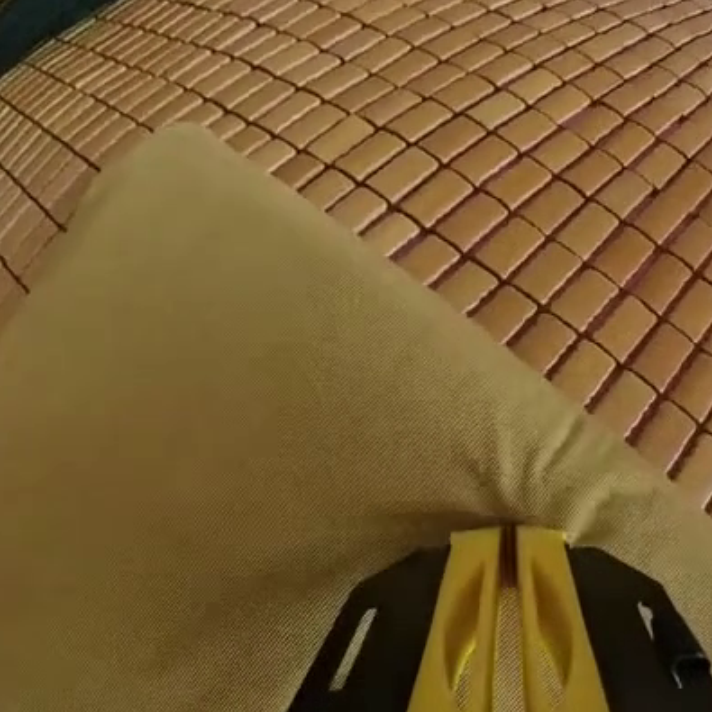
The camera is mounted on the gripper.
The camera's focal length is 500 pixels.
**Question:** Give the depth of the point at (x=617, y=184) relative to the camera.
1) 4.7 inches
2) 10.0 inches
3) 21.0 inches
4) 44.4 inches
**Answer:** 2

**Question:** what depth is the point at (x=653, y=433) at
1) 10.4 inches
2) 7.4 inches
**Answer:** 2

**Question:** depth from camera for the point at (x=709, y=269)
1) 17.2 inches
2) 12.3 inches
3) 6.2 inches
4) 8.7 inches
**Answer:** 4

